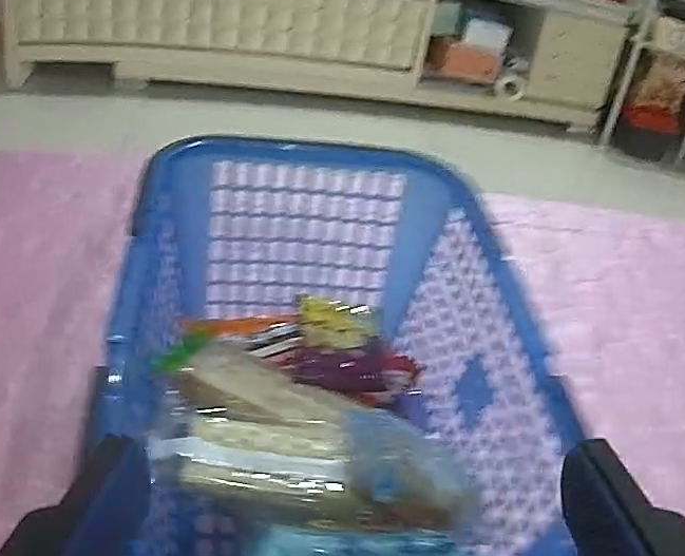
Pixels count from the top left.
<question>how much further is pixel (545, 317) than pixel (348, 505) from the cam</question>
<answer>215mm.</answer>
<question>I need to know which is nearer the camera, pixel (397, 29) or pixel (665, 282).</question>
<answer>Pixel (665, 282).</answer>
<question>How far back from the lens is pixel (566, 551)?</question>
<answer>186mm.</answer>
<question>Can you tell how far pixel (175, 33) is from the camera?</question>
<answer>1492mm.</answer>
